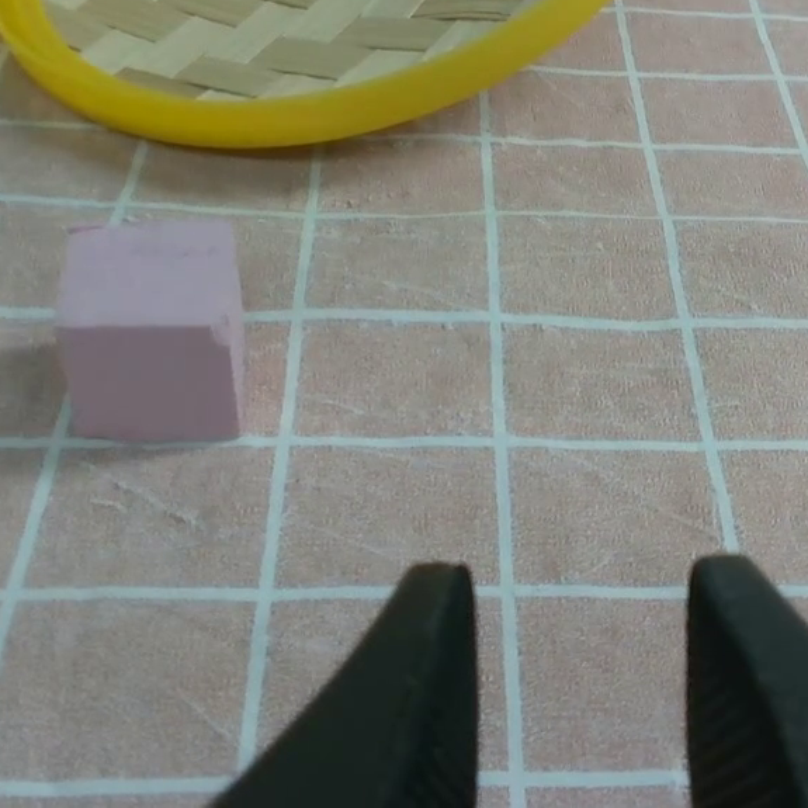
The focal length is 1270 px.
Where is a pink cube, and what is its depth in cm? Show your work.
Location: (146, 292)
Opposite edges: (150, 222), (150, 441)
Apparent size = 441 - 222 = 219 px
Actual size ≈ 4.7 cm
Distance from the camera = focal length * actual size / apparent size = 1270 * 4.7 / 219 = 27.3 cm
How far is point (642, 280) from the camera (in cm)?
32.8
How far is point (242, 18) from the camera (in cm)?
38.9
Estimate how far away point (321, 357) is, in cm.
30.0
